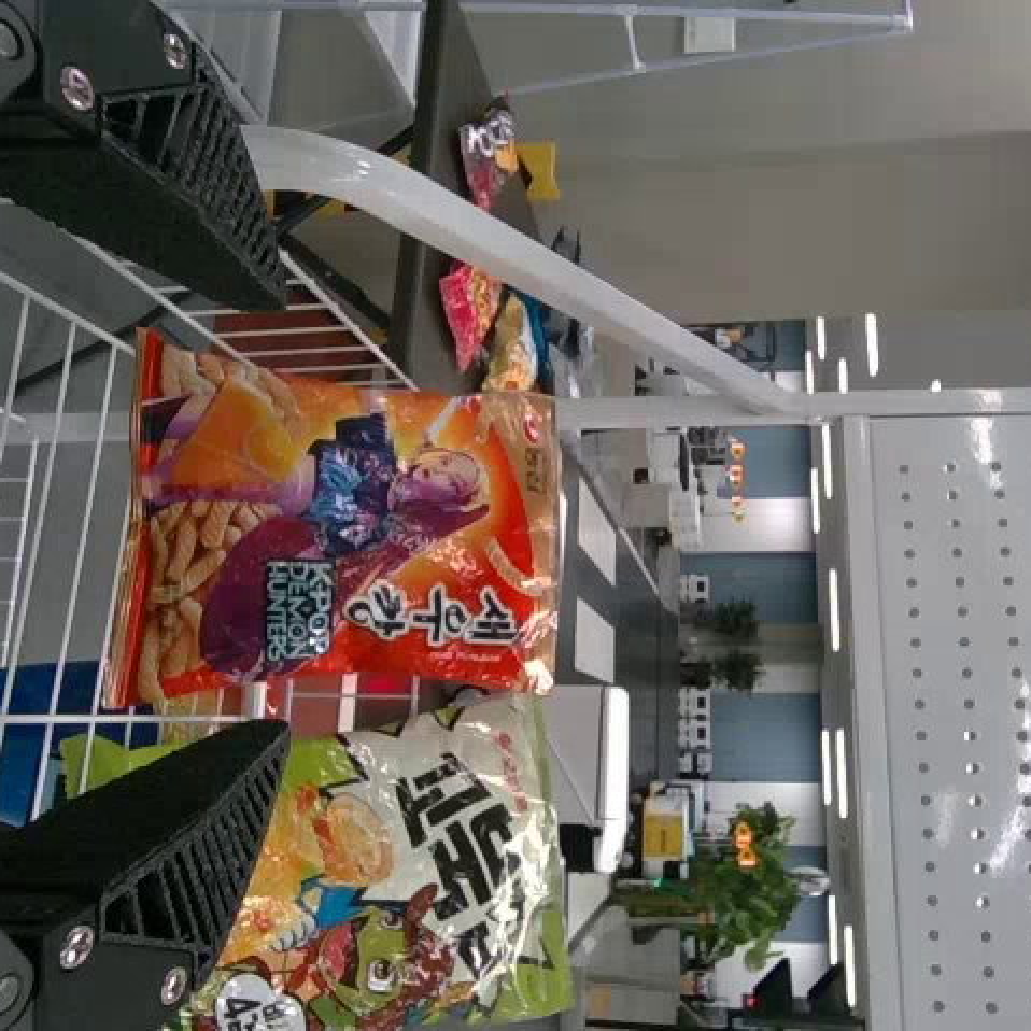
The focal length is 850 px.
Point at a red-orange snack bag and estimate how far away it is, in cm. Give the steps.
Pixel: (326, 528)
Endpoints: (129, 518), (555, 559)
Apparent span = sqrt((555 - 129)**2 + (559 - 518)**2) = 428 px
Real span ~ 20.7 cm
Depth = focal length * real span / apparent span = 850 * 20.7 / 428 = 41.1 cm
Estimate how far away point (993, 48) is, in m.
1.790
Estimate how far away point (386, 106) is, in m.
2.041
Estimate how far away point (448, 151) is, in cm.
140.2
